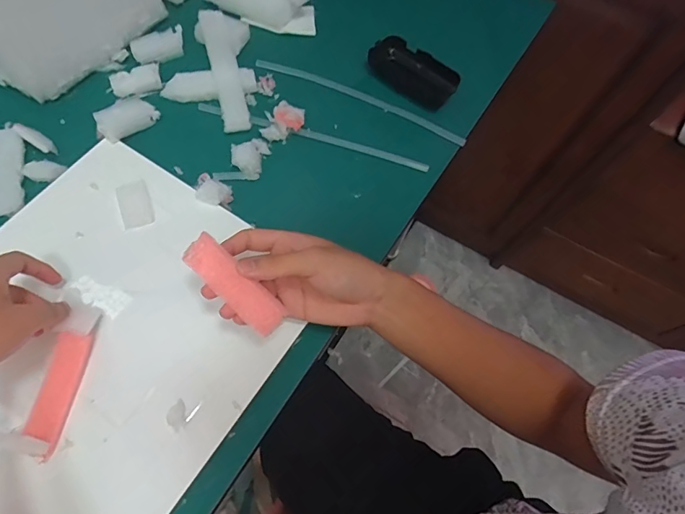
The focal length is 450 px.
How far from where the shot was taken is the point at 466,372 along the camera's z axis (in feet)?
1.335

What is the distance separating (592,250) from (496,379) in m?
0.818

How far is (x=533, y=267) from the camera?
1271 millimetres

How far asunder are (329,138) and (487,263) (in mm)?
929

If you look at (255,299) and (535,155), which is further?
(535,155)

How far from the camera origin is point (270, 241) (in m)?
0.373

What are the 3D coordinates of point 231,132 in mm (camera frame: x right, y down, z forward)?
(-125, -140, 496)

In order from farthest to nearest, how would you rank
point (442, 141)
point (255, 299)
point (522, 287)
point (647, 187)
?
point (522, 287) > point (647, 187) > point (442, 141) > point (255, 299)

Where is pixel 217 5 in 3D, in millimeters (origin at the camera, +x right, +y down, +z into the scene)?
(-164, -328, 576)

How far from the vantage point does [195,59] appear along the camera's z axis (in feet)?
1.714

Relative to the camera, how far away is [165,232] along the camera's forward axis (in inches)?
16.89

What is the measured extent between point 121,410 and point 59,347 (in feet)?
0.240

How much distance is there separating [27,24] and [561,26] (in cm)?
77.2

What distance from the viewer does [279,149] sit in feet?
1.637

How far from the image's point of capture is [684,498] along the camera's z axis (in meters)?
0.235

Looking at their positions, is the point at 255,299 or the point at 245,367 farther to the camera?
the point at 245,367

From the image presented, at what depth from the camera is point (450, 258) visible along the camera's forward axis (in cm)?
134.0

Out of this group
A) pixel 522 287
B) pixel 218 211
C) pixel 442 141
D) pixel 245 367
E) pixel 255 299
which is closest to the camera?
pixel 255 299

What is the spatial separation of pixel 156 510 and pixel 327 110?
0.430 metres

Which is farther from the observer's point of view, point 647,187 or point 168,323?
point 647,187

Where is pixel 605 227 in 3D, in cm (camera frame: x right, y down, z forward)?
(56.9, -6.4, 102.1)

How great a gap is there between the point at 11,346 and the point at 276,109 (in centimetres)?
34.3

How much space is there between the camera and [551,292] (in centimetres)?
130.0
